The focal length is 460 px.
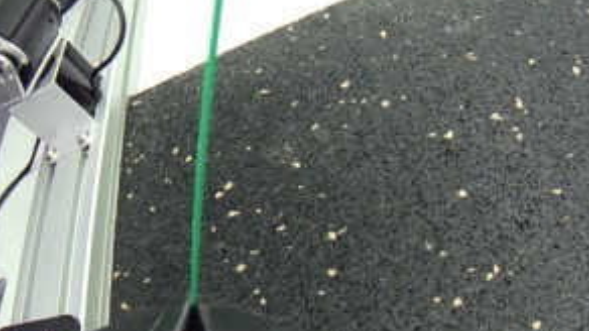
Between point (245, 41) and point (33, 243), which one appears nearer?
point (33, 243)

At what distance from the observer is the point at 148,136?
369 mm

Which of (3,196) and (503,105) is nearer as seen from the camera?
(503,105)

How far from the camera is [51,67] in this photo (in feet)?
1.094

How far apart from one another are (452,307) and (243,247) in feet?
0.425

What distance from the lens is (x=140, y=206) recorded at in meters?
0.326

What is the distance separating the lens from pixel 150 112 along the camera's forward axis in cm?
38.5

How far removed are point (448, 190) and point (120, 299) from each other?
220 millimetres

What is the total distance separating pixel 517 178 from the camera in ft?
0.758

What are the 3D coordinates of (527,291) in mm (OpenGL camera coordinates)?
(116, -58, -197)

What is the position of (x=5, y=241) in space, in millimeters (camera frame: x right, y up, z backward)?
(-290, -77, -394)

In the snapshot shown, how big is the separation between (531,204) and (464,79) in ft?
0.314

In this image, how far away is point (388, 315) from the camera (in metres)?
0.218

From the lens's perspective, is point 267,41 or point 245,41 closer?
point 267,41

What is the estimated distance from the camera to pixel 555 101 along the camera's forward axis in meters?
0.244

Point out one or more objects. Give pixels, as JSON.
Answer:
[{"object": "tie", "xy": [208, 85]}]

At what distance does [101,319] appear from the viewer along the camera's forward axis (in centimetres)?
27.3

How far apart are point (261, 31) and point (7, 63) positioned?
0.731ft
